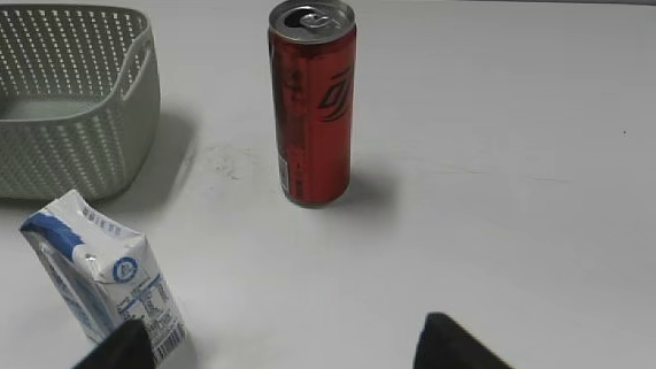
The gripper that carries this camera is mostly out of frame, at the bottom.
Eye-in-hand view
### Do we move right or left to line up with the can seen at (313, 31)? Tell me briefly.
Confirmed: right.

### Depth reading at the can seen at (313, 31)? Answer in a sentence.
It's about 12.8 inches away.

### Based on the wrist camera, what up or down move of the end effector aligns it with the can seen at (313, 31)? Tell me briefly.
Roughly 2.0 inches up.

